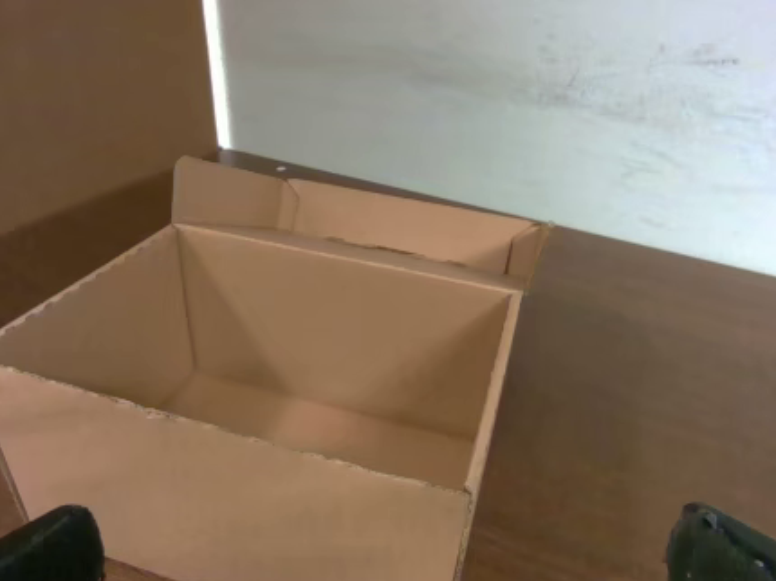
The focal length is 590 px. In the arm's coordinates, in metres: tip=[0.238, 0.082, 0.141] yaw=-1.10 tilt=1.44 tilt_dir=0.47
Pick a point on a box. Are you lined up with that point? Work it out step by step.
Box: at (239, 396)
Spot straight below the gripper: below the picture
Gap right in the picture ≈ -0.084 m
Gap up in the picture ≈ 0.212 m
Picture right, in the arm's axes = (cos(yaw), sin(yaw)) = (cos(-1.10), sin(-1.10)) = (0.454, -0.891)
Picture up, in the arm's axes = (-sin(yaw), cos(yaw)) = (0.891, 0.454)
Move = gap right * picture right + gap up * picture up = -0.084 * (0.454, -0.891) + 0.212 * (0.891, 0.454) = (0.151, 0.171) m
Target = tip + move = (0.238, 0.082) + (0.151, 0.171) = (0.389, 0.253) m
Length of the move = sqrt(0.151^2 + 0.171^2) = 0.228 m
Lined up (within 0.02 m)? 0.228 >= 0.02, so no
